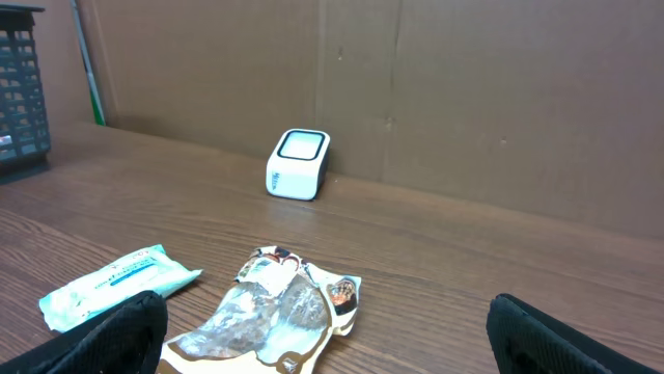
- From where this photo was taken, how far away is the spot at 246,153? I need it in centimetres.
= 77.4
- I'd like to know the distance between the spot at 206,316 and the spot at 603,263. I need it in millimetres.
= 495
